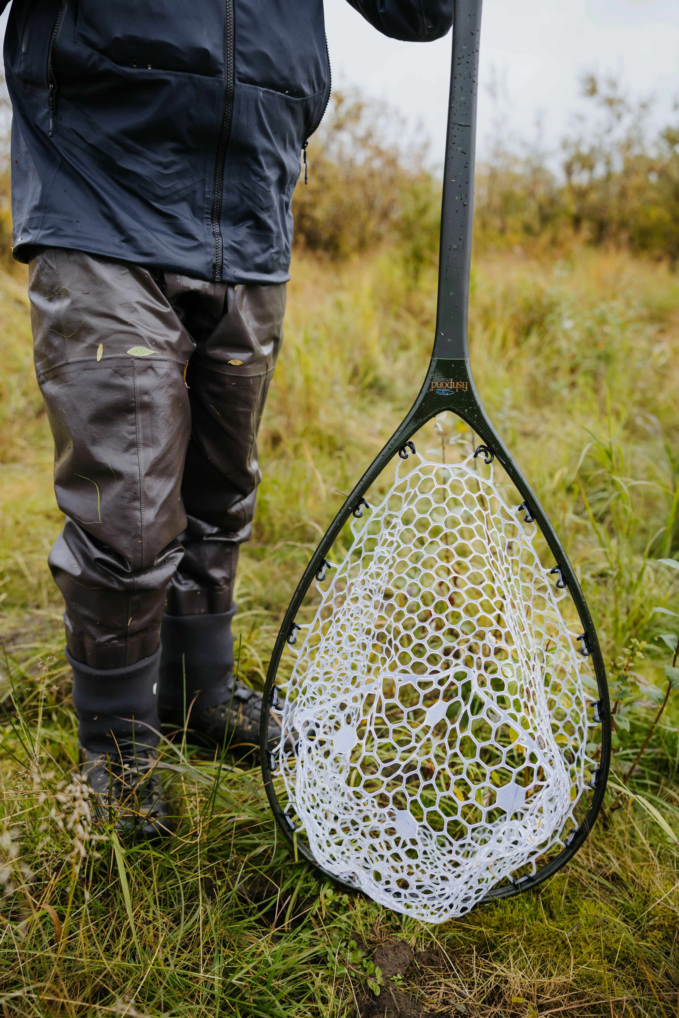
Question: Can you tell how far the boot cuff at (116, 704) is from the camera? No need to be exact. Tell me briefly.
Answer: About 93cm.

Question: How far do you reckon the rubber boot at (121, 747) is from the boot cuff at (116, 704)? No need to be exact. Tell me briefly.
Answer: That's roughly 6cm.

Question: What distance separates the net hoop frame at (488, 435) from the brown waders at (148, 476)? No need to be exact. Tell me briefly.
Answer: Just about 37cm.

Question: Depth reading at the net hoop frame at (488, 435)? No need to be exact. Tell me briefly.
Answer: It's 81cm away.

